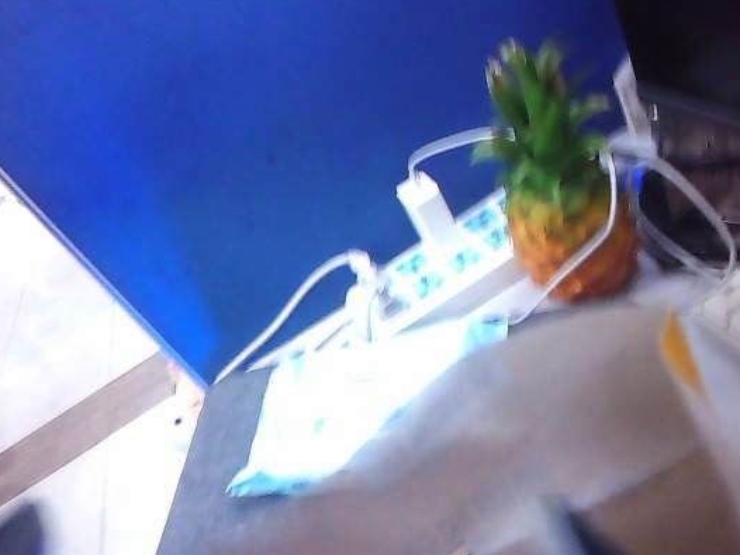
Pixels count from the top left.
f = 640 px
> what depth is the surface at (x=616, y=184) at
19.6 in.
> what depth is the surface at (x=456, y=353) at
19.8 in.
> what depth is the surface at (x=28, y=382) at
88.8 in.
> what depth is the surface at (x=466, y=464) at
7.7 in.
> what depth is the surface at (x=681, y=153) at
18.9 in.
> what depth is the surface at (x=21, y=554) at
3.3 in.
